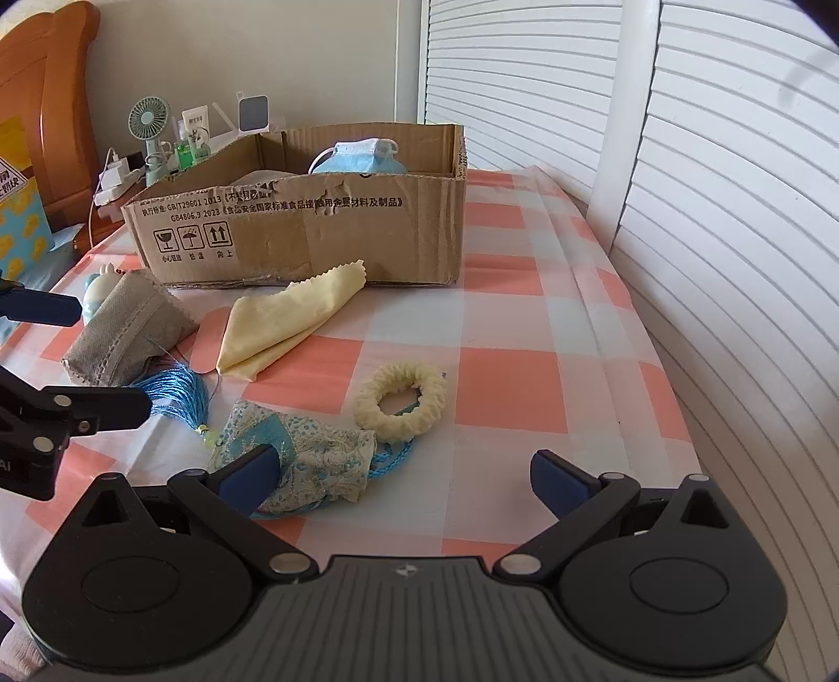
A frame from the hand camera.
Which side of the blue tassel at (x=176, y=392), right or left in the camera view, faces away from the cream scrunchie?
left

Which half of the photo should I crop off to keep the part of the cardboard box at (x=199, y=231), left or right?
right

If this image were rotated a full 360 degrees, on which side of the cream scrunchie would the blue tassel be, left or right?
left

